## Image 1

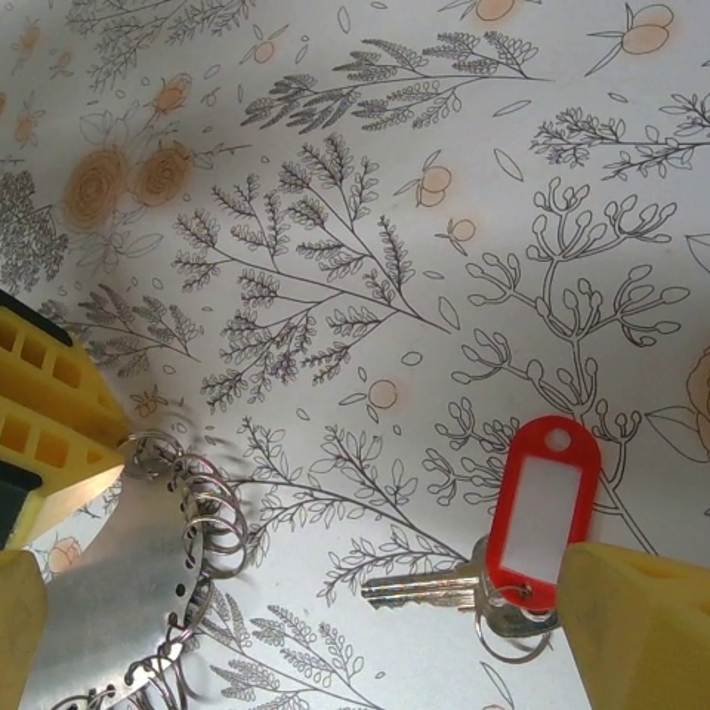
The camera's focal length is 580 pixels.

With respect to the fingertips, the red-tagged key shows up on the right side of the frame.
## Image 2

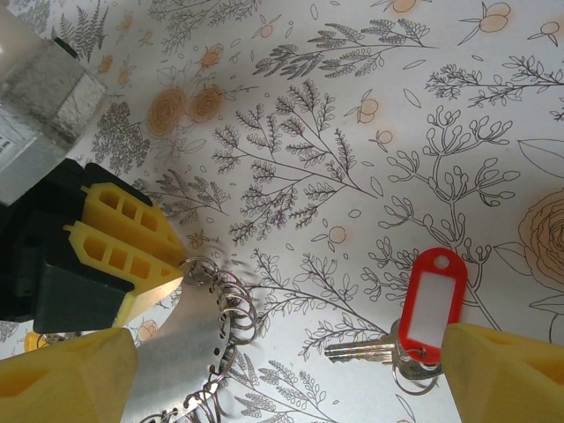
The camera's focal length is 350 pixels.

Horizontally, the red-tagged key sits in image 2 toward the right.
